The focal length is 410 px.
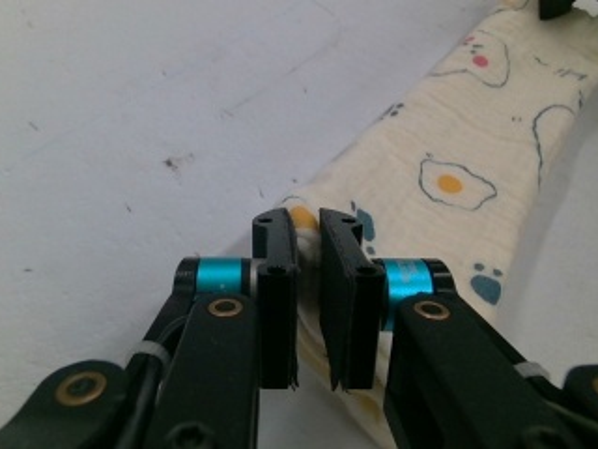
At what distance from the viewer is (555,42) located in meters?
0.259

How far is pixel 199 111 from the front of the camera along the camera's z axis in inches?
7.26

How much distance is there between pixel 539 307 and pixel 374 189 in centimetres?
8.3

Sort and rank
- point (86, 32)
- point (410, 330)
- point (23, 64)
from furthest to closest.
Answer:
point (86, 32), point (23, 64), point (410, 330)

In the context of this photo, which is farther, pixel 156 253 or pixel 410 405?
pixel 156 253

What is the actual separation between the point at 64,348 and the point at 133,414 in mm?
79

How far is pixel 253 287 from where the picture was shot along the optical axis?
8.2 centimetres

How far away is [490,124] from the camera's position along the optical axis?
20.0 cm

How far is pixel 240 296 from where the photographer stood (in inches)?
2.86

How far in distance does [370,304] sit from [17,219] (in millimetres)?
125

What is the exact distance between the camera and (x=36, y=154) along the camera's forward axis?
0.489 ft

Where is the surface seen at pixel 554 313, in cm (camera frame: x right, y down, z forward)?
(10.2, 3.6, 17.1)

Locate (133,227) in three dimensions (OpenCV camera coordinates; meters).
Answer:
(-0.060, 0.001, 0.143)

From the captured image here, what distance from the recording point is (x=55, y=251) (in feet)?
0.426

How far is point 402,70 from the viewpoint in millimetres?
247

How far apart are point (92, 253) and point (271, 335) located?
0.085 meters

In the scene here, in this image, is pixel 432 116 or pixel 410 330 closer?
pixel 410 330

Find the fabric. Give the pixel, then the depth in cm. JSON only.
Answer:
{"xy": [447, 178], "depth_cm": 17.4}
